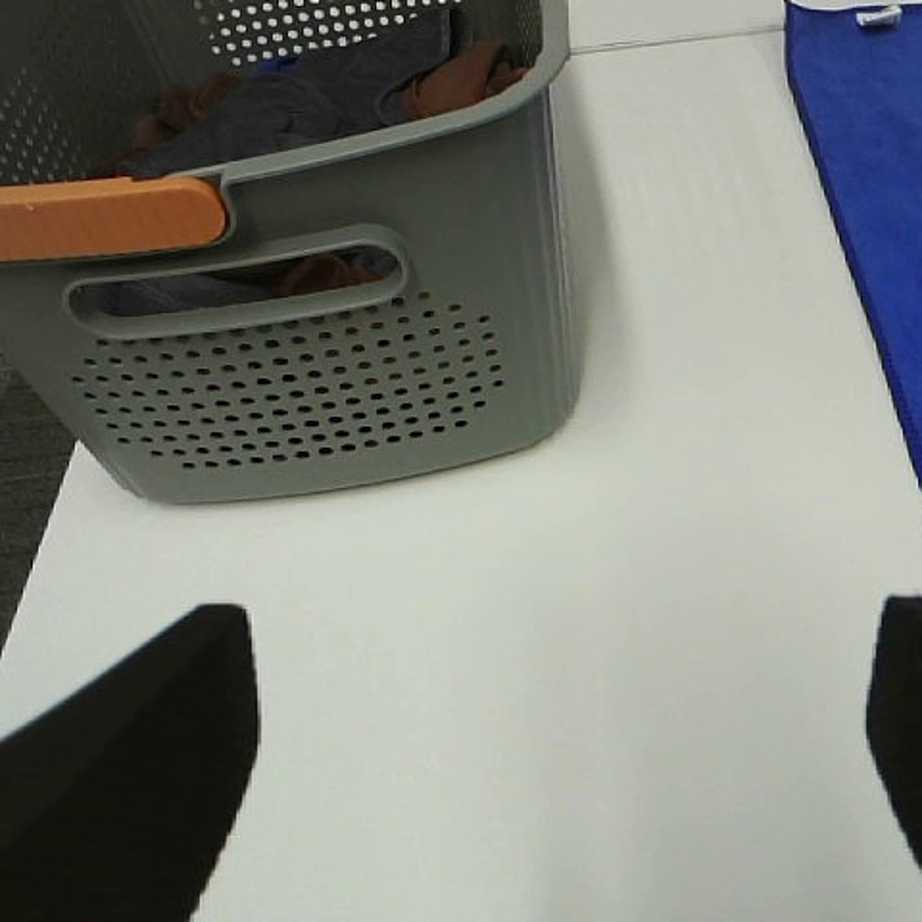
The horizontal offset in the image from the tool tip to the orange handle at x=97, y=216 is 14.3 cm left.
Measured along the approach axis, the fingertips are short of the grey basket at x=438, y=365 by 27.2 cm.
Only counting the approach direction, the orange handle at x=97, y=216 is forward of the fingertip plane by 20.4 cm.
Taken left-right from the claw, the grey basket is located 4.7 cm left.
